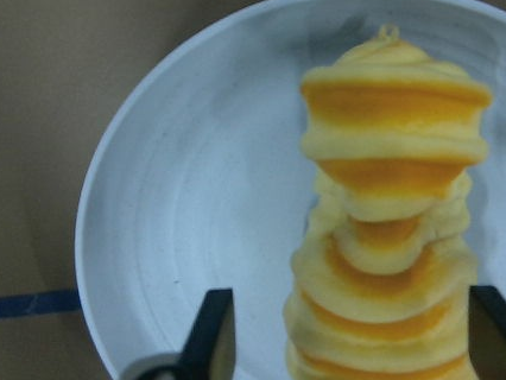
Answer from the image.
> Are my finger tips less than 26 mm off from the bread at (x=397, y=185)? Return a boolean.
false
